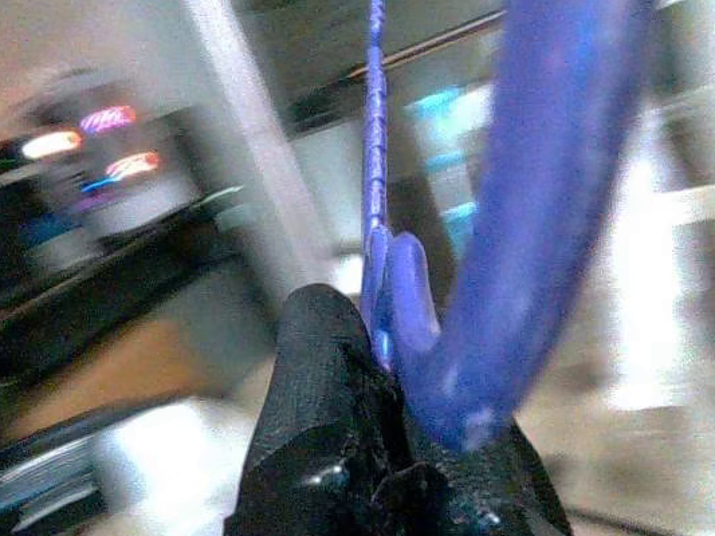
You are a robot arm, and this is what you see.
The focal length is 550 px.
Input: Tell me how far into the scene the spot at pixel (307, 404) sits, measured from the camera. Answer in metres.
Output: Roughly 0.065 m
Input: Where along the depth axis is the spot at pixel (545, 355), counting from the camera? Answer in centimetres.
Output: Roughly 6.3 cm
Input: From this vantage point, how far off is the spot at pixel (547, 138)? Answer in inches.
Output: Roughly 2.2 in
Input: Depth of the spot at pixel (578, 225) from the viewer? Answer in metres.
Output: Roughly 0.057 m
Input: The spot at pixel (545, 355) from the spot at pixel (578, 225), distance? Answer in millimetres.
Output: Roughly 16 mm
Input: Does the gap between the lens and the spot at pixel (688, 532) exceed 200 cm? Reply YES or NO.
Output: NO
